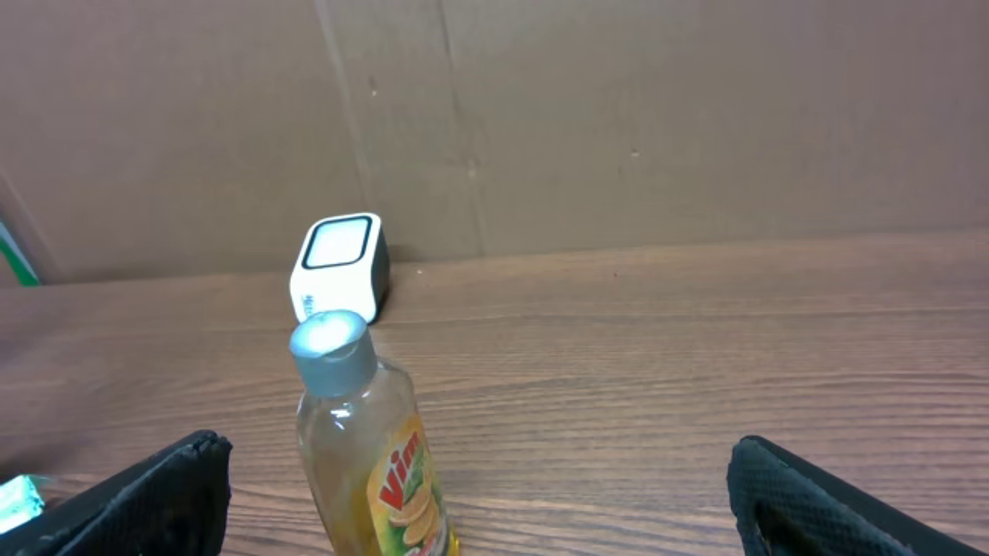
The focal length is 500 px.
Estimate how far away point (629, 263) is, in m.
0.580
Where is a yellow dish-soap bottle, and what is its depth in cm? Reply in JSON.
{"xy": [362, 437], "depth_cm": 21.2}
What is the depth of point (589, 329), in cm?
46.8
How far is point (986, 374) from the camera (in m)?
0.341
